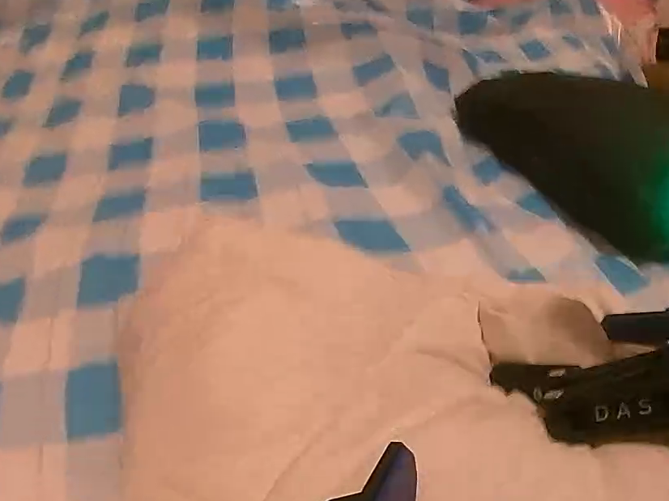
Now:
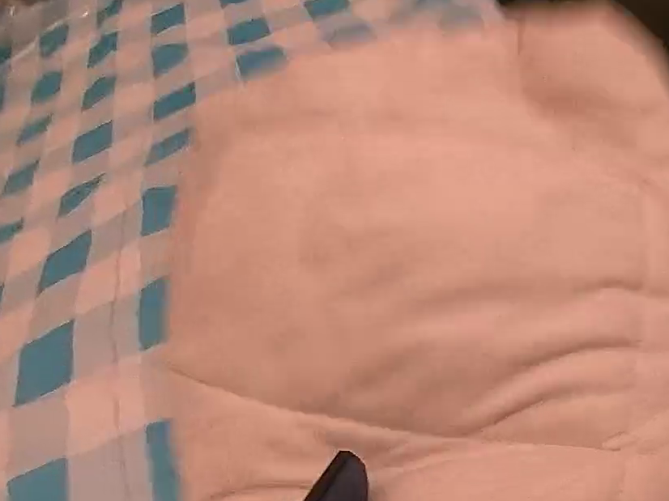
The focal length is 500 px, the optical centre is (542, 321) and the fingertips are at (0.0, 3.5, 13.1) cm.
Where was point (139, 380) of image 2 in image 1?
[62, 473]
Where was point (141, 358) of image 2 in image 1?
[66, 452]
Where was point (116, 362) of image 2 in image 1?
[41, 450]
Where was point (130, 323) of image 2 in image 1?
[57, 407]
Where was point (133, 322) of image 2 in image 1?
[59, 407]
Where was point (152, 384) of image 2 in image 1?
[75, 481]
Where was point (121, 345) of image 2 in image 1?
[46, 432]
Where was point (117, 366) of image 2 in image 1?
[42, 455]
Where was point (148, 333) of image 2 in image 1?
[76, 425]
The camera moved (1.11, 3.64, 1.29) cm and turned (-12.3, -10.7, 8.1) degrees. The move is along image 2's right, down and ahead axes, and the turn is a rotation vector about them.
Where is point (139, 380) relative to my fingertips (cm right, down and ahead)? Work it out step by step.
In image 1: (62, 473)
Lens distortion: too large to triangulate
Depth by eye ≈ 19.4 cm
Right of the camera ≈ -20.8 cm
Down from the camera ≈ 3.1 cm
Offset = (right, down, depth) − fingertips = (-20.8, 3.1, 19.4) − (0.0, 3.5, 13.1) = (-20.8, -0.4, 6.3) cm
Between the fingers? no
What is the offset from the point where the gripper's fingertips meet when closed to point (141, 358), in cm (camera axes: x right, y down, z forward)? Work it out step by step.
In image 1: (66, 452)
Lens distortion: too large to triangulate
Depth by eye ≈ 20.1 cm
Right of the camera ≈ -21.3 cm
Down from the camera ≈ 2.0 cm
Offset = (right, down, depth) − fingertips = (-21.3, 2.0, 20.1) − (0.0, 3.5, 13.1) = (-21.3, -1.5, 7.0) cm
Between the fingers? no
